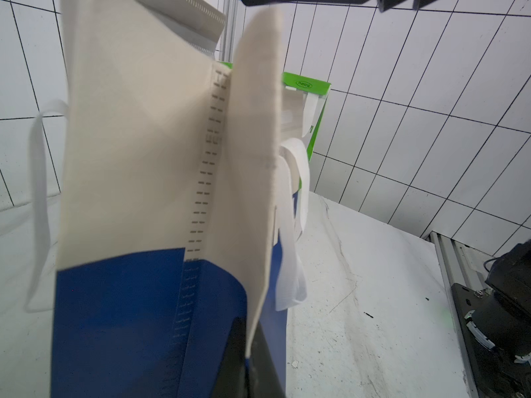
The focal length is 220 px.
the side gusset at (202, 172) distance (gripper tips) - 2.5 in
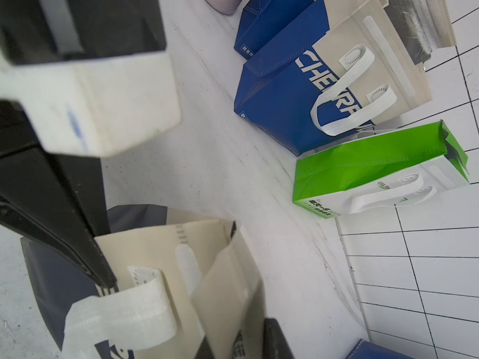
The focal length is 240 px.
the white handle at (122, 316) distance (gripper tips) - 3.0 in
